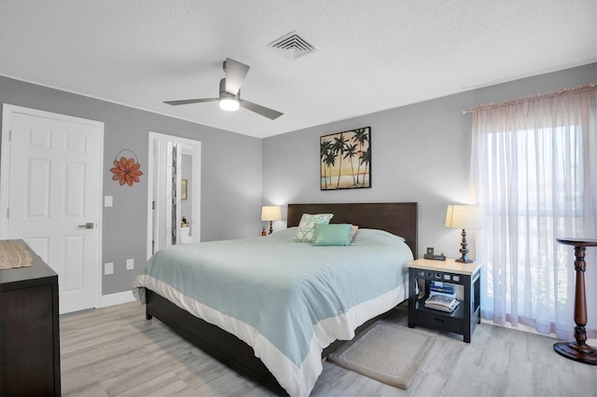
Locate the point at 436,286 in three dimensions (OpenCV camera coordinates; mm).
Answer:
(1459, 934, 3135)

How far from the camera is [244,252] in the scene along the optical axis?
282 cm

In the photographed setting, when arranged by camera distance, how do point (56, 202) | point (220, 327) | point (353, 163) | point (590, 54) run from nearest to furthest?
point (220, 327)
point (590, 54)
point (56, 202)
point (353, 163)

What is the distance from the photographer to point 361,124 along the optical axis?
407 centimetres

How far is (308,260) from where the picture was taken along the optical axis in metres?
2.38

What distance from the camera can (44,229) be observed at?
3152 mm

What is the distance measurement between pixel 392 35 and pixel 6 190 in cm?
382

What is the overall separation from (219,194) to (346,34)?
327 cm

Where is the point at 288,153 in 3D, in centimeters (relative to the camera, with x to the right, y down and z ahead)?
(-17, -76, 500)

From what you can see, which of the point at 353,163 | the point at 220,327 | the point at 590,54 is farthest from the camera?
the point at 353,163

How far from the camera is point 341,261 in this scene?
7.68 feet

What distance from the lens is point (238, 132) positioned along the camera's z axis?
199 inches

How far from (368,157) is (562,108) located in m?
1.95

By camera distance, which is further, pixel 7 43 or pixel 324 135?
pixel 324 135

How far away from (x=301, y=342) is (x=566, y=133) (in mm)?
2835

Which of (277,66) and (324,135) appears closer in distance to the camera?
(277,66)

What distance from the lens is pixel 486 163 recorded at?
302 cm

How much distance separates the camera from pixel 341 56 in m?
2.48

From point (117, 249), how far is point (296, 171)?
275 centimetres

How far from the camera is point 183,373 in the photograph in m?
2.10

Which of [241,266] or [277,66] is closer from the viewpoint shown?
[241,266]

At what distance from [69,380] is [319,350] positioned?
173cm

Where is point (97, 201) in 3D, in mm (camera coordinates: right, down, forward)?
(-2387, 39, 3512)
